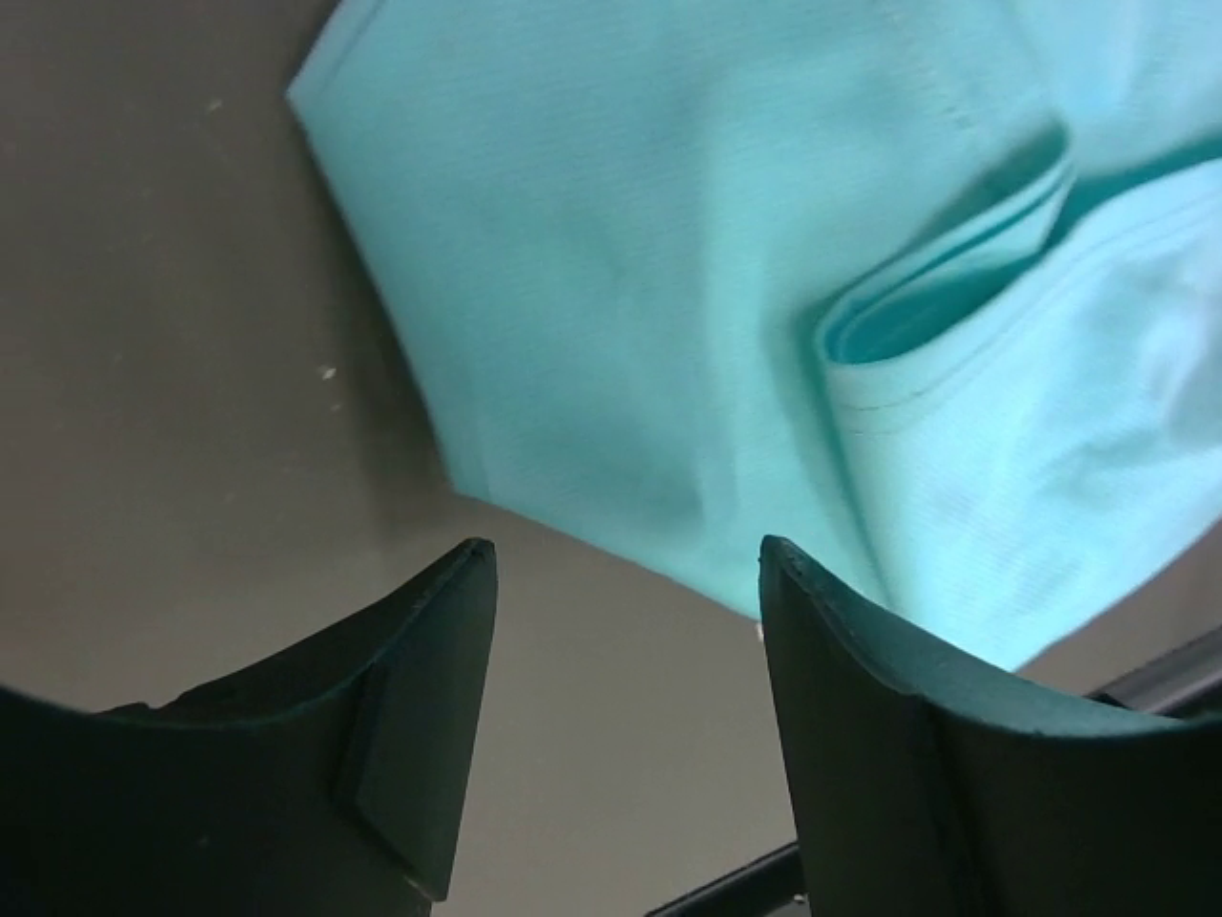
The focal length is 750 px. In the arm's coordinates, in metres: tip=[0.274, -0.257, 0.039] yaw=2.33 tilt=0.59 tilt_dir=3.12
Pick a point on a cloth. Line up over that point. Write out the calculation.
Cloth: pixel (850, 277)
Going straight down, the gripper lands at: (603, 528)
Offset right in the picture ≈ 0.050 m
Offset up in the picture ≈ 0.051 m
Picture right, in the arm's axes = (cos(yaw), sin(yaw)) = (cos(2.33), sin(2.33)) = (-0.688, 0.725)
Picture up, in the arm's axes = (-sin(yaw), cos(yaw)) = (-0.725, -0.688)
Move = offset right * picture right + offset up * picture up = 0.050 * (-0.688, 0.725) + 0.051 * (-0.725, -0.688) = (-0.071, 0.001) m
New position = tip + move = (0.274, -0.257) + (-0.071, 0.001) = (0.203, -0.256) m
Length of the move = sqrt((-0.071)^2 + 0.001^2) = 0.071 m
Already lined up (within 0.02 m)? 0.071 >= 0.02, so no
